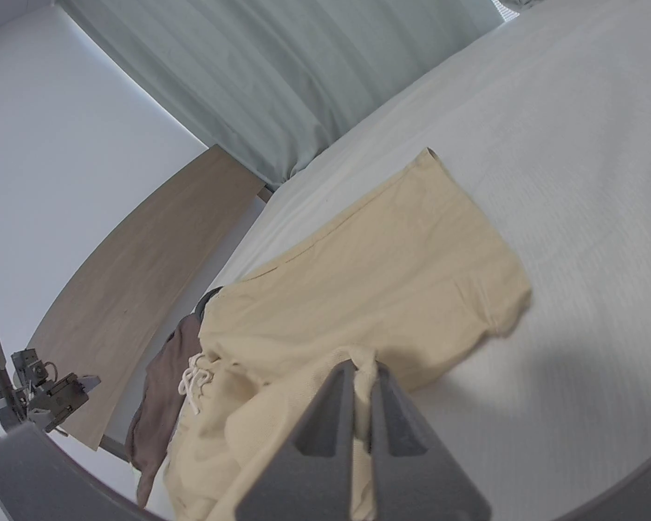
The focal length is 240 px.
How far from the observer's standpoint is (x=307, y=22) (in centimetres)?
70.9

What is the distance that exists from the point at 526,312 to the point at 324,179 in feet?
1.98

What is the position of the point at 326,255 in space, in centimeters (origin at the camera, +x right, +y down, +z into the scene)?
(0.1, -0.6, 29.9)

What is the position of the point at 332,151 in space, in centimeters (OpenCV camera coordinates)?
(2.1, -42.7, 89.7)

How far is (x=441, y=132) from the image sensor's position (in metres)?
0.28

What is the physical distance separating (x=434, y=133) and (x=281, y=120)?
102.5 cm

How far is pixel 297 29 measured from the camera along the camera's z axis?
2.438 feet

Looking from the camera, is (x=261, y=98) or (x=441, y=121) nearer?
(x=441, y=121)

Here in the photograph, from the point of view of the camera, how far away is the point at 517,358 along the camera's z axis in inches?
3.32

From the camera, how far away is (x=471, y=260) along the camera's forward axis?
117 mm

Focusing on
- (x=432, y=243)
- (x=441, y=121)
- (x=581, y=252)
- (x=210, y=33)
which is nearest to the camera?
(x=581, y=252)

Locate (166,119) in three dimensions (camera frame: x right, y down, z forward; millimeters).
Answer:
(-975, -802, 1171)

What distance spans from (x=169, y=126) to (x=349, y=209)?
1.46 meters

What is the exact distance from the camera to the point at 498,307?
91mm

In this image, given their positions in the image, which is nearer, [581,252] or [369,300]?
[581,252]

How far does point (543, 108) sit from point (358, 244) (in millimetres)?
238

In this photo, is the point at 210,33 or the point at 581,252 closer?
the point at 581,252

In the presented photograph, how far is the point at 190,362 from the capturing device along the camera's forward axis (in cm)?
37.8

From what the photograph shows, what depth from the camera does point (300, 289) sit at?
0.28m

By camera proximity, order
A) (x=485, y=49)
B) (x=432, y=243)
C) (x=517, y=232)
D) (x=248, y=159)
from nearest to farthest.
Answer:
(x=517, y=232)
(x=432, y=243)
(x=485, y=49)
(x=248, y=159)

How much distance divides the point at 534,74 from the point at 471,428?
0.38 meters

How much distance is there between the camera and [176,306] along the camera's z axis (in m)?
0.93

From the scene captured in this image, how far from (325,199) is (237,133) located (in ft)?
3.43
